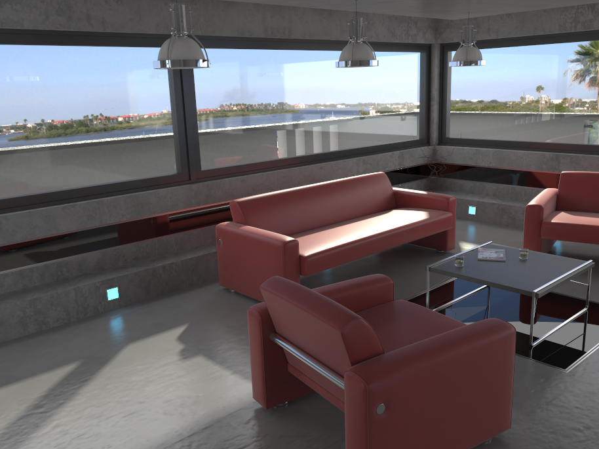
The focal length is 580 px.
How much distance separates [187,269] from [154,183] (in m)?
0.92

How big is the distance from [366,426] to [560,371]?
1.95m

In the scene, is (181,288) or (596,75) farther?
(596,75)

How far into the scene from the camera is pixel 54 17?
494 centimetres

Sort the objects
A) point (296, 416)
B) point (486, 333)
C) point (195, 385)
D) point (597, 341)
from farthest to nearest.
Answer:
point (597, 341) > point (195, 385) > point (296, 416) > point (486, 333)

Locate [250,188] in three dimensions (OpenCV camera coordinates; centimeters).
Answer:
(-56, -41, 660)

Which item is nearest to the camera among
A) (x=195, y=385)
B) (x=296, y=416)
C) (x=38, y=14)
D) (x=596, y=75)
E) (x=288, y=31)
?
(x=296, y=416)

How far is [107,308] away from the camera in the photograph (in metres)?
5.31

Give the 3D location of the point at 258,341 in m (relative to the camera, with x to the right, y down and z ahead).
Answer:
(-0.24, 0.69, 3.42)

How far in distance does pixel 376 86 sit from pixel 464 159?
1730 mm

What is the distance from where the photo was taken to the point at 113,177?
565 cm

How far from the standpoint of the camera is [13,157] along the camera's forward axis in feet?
16.5

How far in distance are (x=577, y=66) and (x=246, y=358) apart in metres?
5.73

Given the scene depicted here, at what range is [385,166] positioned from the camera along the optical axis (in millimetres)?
8144

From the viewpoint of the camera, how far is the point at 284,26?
659cm

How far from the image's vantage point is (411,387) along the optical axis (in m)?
2.69

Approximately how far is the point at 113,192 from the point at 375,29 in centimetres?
409

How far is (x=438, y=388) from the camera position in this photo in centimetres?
279

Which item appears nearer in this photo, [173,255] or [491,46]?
[173,255]

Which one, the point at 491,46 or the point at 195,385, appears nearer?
the point at 195,385

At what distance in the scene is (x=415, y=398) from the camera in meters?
2.72

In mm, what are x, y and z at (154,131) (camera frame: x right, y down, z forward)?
(-1451, -935, 5873)

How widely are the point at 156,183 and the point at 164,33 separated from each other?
146cm
